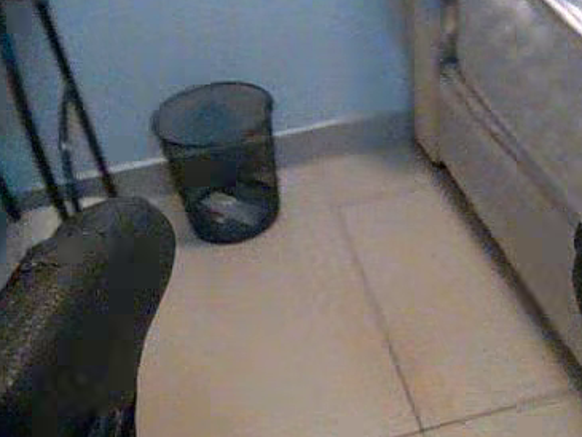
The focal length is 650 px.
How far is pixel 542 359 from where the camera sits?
0.98m

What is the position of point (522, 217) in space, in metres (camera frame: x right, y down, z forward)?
(0.364, -0.001, 1.017)

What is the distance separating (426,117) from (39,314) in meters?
1.32

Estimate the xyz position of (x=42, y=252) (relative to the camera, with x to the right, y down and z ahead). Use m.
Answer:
(-0.030, 0.004, 0.080)

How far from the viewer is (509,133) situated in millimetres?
998

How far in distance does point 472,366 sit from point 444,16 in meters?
0.60

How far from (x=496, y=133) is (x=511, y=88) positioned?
0.10 metres

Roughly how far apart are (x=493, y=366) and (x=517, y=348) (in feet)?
0.17

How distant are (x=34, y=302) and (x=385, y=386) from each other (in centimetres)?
96.7

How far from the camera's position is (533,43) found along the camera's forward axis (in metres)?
0.86

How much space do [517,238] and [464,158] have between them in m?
0.22

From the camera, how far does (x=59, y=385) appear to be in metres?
0.07

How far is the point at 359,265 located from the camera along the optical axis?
1193 mm

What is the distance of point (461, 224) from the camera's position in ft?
4.07

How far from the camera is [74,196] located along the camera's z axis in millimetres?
1177

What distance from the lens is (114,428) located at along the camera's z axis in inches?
3.16

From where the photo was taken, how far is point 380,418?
95.4cm

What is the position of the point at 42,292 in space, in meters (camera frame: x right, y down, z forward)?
(-0.027, 0.008, 0.071)
